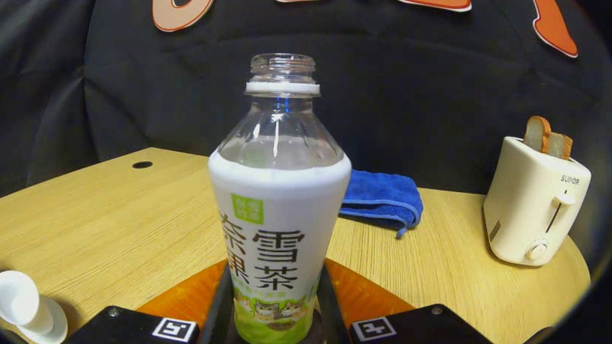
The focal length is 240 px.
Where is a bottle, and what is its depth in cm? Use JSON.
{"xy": [279, 164], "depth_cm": 6.8}
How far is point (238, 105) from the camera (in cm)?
42.2
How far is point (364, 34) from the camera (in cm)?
26.6
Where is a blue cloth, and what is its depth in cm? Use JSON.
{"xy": [381, 197], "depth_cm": 27.0}
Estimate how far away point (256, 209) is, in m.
0.069
